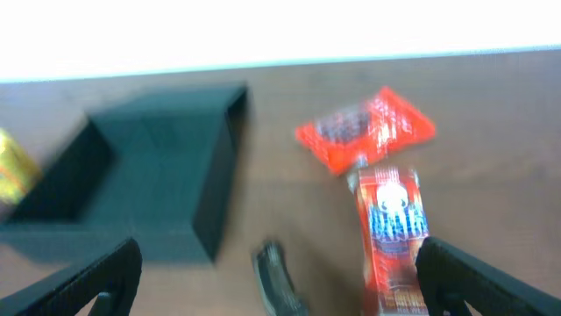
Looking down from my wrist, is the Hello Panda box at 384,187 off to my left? No.
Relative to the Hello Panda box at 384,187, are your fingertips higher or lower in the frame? Lower.
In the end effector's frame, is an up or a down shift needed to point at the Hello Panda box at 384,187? Down.
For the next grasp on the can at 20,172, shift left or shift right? Left.
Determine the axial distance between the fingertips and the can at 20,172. About 25.2 cm.
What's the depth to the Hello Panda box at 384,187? About 28.8 cm.
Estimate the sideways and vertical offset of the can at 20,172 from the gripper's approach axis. Left by 33.8 cm, then down by 10.1 cm.
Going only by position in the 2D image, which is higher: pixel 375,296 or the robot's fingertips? The robot's fingertips.
